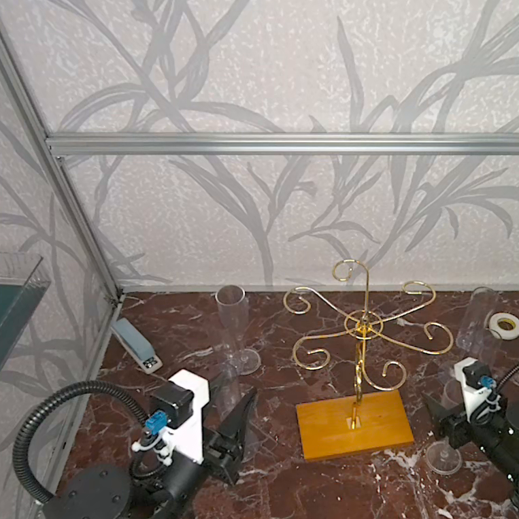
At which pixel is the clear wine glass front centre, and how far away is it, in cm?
(473, 339), 100.1 cm
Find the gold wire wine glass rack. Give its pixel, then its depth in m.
(309, 356), 1.108 m
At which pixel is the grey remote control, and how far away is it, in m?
(142, 353), 1.060 m
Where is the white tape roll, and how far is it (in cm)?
(512, 335), 115.1 cm
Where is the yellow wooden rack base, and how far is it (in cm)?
(328, 428), 97.7 cm
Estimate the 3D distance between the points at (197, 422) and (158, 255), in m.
0.828
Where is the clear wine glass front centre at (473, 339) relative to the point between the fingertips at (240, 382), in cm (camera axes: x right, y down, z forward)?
38.9, -4.5, 42.3
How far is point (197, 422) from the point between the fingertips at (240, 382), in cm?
11.2
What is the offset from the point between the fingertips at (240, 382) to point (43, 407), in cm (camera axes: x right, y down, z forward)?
-10.5, -0.3, -21.4
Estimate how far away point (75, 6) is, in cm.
80.0
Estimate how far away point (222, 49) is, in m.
0.854
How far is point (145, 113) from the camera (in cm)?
93.9
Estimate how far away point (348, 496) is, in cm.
90.6
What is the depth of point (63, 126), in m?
0.953
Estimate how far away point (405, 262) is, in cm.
122.9
